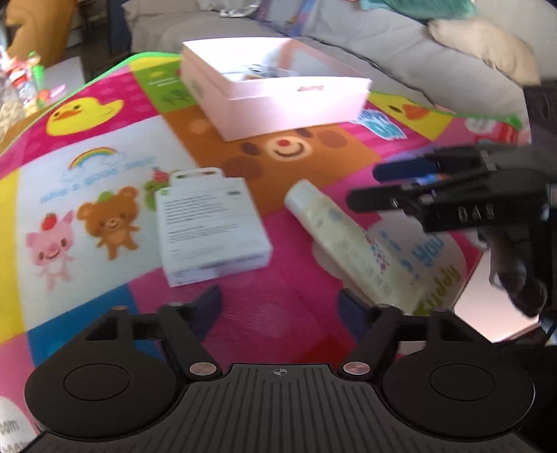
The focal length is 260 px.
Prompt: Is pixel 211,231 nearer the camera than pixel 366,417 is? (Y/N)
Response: N

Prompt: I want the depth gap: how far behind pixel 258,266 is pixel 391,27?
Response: Roughly 55.1 cm.

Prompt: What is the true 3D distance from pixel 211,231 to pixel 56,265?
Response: About 13.0 cm, straight-line.

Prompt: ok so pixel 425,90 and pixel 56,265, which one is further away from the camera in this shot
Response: Probably pixel 425,90.

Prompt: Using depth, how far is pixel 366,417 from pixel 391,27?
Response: About 115.8 cm, straight-line.

